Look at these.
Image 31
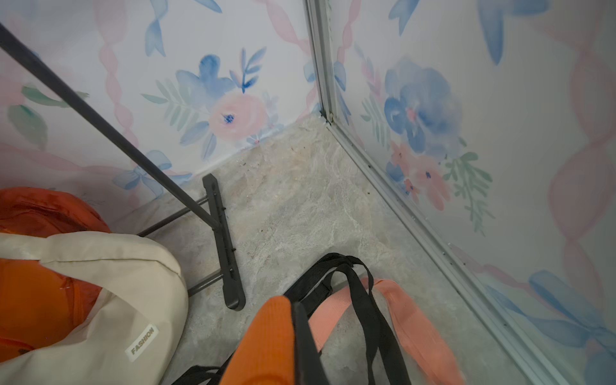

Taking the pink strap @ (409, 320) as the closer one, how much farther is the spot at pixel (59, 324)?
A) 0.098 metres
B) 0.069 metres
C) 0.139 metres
B) 0.069 metres
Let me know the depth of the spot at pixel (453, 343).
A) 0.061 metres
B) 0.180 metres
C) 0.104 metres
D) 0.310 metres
D) 0.310 metres
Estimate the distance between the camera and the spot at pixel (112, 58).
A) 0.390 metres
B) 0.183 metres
A) 0.390 metres
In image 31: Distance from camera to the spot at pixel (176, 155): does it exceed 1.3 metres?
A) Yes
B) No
B) No
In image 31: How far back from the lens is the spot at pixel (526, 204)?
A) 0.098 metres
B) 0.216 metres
B) 0.216 metres
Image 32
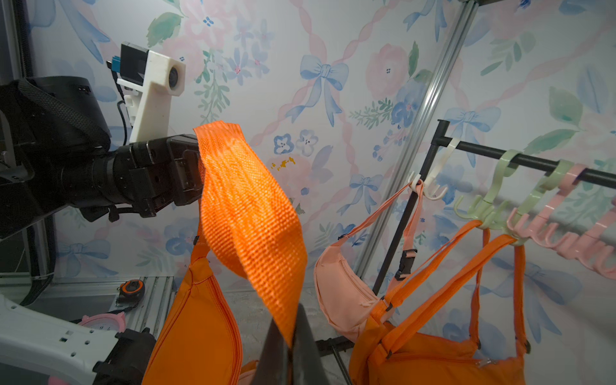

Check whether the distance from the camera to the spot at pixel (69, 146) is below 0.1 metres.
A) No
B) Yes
A) No
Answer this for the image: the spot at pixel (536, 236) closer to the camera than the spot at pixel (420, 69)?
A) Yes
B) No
A) Yes
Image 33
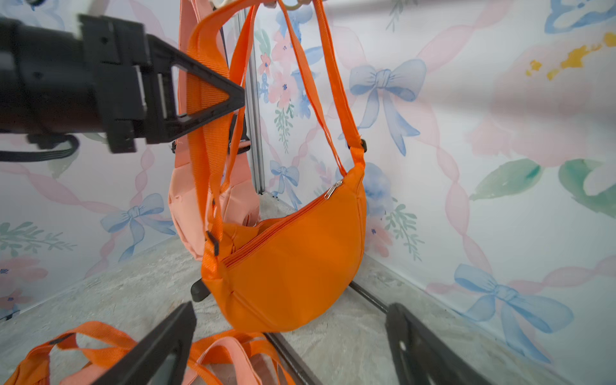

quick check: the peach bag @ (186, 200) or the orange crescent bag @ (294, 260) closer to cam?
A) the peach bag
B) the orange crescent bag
B) the orange crescent bag
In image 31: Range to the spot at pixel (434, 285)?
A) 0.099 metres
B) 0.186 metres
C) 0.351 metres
C) 0.351 metres
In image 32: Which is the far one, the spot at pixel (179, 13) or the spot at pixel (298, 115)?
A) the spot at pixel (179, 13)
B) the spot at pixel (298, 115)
B) the spot at pixel (298, 115)
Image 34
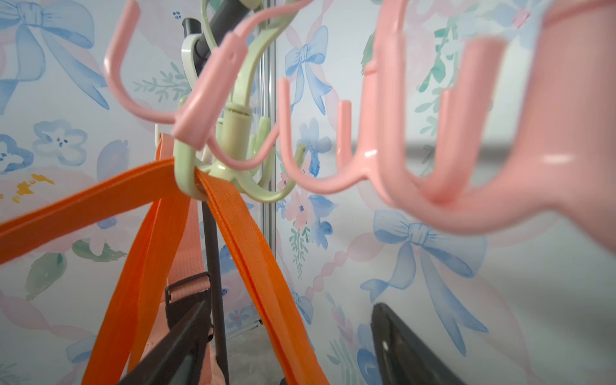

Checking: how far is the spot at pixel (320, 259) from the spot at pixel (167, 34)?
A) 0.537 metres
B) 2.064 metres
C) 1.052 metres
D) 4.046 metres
A) 0.537 metres
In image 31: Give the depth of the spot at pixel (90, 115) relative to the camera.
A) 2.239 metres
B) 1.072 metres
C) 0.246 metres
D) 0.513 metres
C) 0.246 metres
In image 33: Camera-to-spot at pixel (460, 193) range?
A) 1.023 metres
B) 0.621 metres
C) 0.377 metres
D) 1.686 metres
C) 0.377 metres
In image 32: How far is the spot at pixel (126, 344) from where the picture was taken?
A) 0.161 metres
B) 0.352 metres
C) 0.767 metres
B) 0.352 metres
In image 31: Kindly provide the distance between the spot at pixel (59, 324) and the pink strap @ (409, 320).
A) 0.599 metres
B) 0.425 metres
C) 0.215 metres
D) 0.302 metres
A) 0.599 metres
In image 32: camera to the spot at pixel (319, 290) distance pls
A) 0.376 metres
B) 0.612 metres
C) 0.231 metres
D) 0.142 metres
B) 0.612 metres
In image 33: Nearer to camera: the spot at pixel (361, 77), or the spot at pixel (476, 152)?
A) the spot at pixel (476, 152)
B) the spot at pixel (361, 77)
A) the spot at pixel (476, 152)
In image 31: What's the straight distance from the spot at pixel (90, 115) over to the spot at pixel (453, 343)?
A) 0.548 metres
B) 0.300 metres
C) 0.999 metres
A) 0.548 metres
